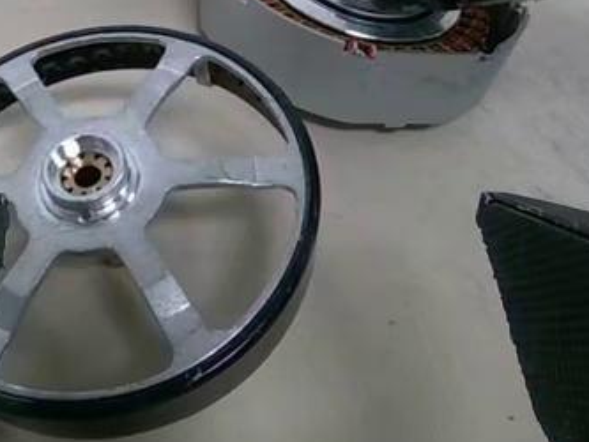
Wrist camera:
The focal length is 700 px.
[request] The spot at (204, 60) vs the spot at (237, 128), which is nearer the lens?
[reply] spot at (204, 60)
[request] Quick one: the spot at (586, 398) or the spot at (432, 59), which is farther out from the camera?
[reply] spot at (432, 59)
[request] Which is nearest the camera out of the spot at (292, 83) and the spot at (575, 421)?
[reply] spot at (575, 421)
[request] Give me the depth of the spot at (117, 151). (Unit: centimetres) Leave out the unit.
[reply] 12.2
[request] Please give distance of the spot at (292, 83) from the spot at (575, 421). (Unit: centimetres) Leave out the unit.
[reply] 11.1
